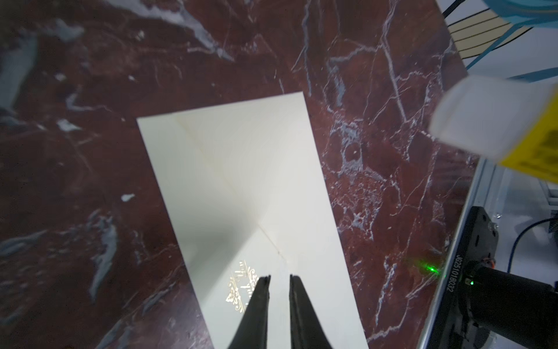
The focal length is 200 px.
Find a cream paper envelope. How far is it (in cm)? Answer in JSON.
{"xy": [233, 156], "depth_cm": 12.9}
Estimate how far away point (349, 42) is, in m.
0.179
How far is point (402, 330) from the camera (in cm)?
20.1
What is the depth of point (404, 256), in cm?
20.6
